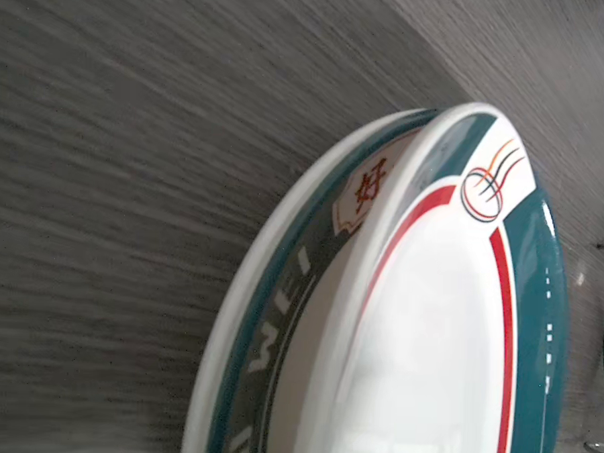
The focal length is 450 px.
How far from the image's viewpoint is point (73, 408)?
4.33 inches

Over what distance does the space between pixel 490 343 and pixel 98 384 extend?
0.15 meters

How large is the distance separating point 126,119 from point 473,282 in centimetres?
13.0

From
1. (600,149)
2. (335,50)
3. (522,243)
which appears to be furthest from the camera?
(600,149)

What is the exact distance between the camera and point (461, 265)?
0.535 feet

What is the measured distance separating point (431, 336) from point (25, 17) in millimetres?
141

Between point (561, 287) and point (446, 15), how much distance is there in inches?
5.11

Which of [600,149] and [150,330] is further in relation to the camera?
[600,149]

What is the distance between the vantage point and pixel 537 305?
195 millimetres

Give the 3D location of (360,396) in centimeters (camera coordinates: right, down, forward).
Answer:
(1.9, 5.0, 13.7)

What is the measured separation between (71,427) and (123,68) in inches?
3.10

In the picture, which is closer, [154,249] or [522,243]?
[154,249]

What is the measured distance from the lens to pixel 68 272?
0.358 feet

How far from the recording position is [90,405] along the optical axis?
0.11 m

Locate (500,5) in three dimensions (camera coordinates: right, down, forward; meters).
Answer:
(0.102, -0.105, 0.221)

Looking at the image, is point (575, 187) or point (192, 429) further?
point (575, 187)

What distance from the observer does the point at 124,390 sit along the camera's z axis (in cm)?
11.6

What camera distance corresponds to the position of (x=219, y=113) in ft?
0.43

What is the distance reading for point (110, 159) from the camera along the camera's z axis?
11.4 cm

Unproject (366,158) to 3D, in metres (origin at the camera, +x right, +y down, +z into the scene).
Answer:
(0.018, -0.017, 0.117)

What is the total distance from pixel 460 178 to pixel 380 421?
0.262 feet

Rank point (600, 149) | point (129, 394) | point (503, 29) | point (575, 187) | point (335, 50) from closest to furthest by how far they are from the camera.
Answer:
point (129, 394), point (335, 50), point (503, 29), point (575, 187), point (600, 149)

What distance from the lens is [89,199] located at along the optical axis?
0.11 meters
